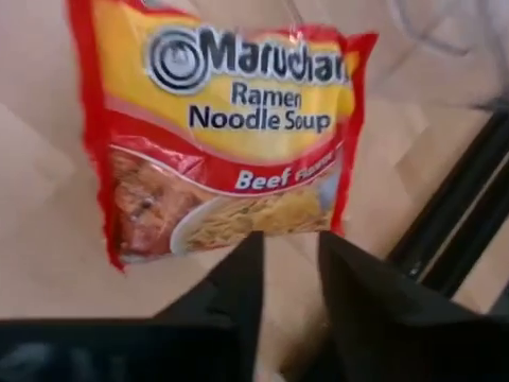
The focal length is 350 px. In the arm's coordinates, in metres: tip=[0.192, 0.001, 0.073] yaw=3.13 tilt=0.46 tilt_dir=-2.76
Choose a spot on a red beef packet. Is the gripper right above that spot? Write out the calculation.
Red beef packet: pixel (227, 138)
Spot straight below the gripper: (231, 209)
Error right in the image ≈ -0.004 m
Error up in the image ≈ 0.034 m
Image right, in the arm's axes = (cos(yaw), sin(yaw)) = (cos(3.13), sin(3.13)) = (-1.000, 0.012)
Image up, in the arm's axes = (-sin(yaw), cos(yaw)) = (-0.012, -1.000)
Move = error right × image right + error up × image up = -0.004 × (-1.000, 0.012) + 0.034 × (-0.012, -1.000) = (0.004, -0.034) m
Goal = tip + move = (0.192, 0.001) + (0.004, -0.034) = (0.196, -0.033) m
Distance to move = √(0.004² + (-0.034)²) = 0.034 m
Lined up (within 0.02 m)? 0.034 ≥ 0.02, so no
